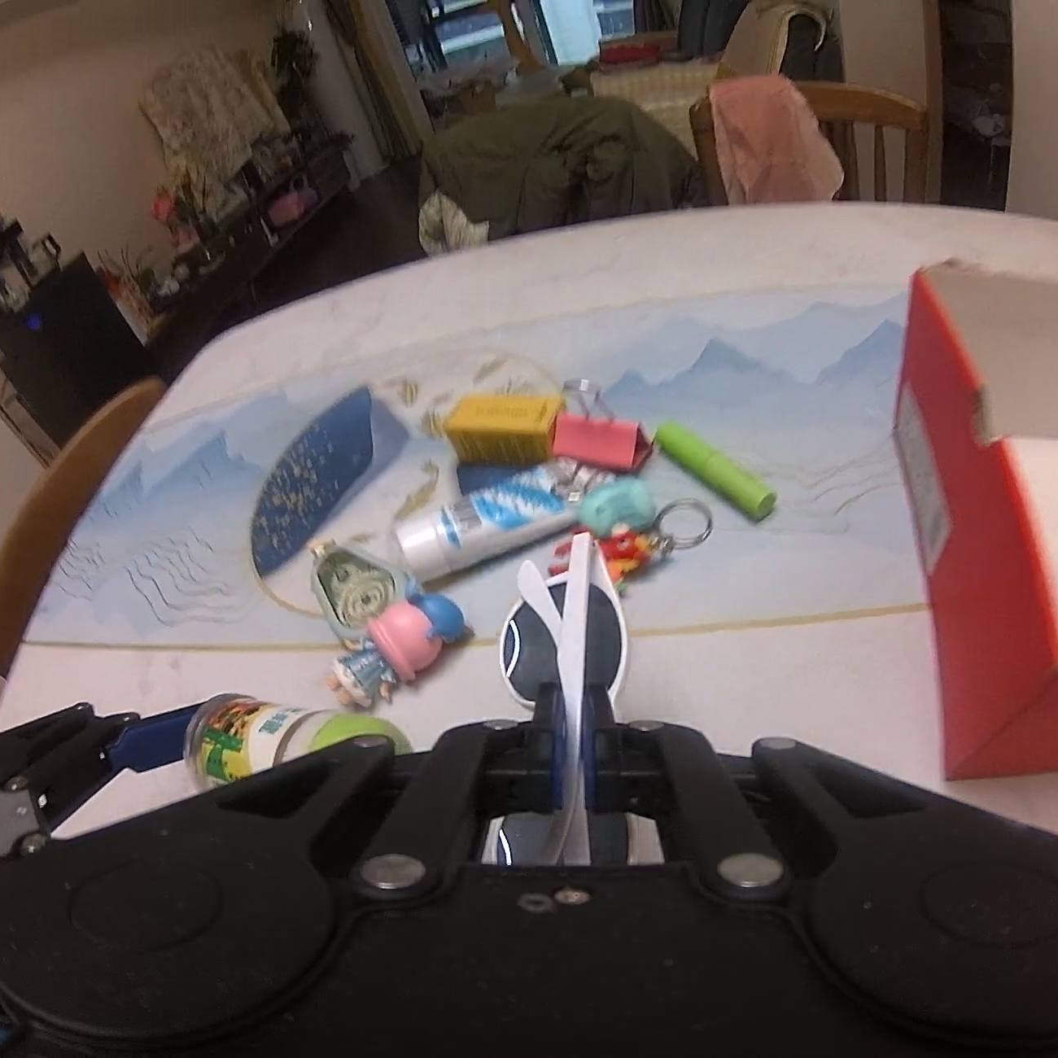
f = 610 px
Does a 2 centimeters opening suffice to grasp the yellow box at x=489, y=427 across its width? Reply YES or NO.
NO
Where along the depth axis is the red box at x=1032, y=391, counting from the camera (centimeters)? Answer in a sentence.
Seen from the camera, the red box at x=1032, y=391 lies at a depth of 26.9 centimeters.
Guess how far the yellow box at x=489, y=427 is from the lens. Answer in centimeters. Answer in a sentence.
The camera is separated from the yellow box at x=489, y=427 by 35.8 centimeters.
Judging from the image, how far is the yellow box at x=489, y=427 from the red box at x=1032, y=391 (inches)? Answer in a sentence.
The direct distance between the yellow box at x=489, y=427 and the red box at x=1032, y=391 works out to 13.0 inches.
